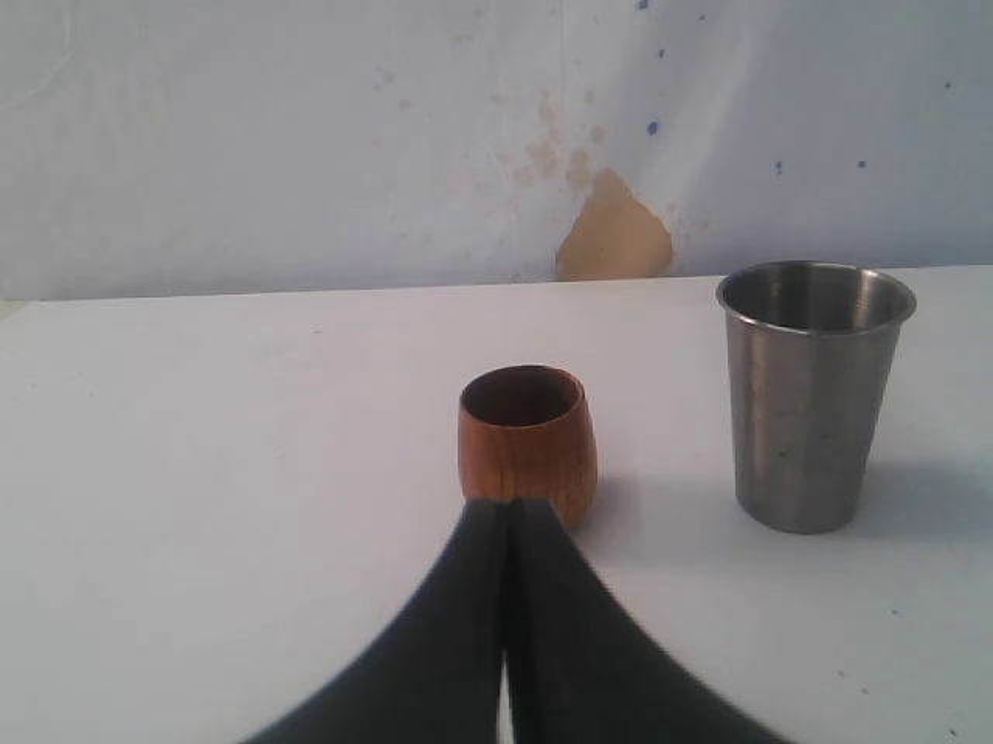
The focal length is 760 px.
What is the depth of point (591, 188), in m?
0.748
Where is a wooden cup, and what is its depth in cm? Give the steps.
Position in the image: (528, 442)
Edges: (458, 445), (595, 445)
Apparent size = 595 - 458 = 137 px
Actual size ≈ 7.3 cm
Depth = focal length × actual size / apparent size = 760 × 7.3 / 137 = 40.5 cm
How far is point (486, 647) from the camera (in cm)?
7.7
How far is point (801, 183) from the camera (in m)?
0.722
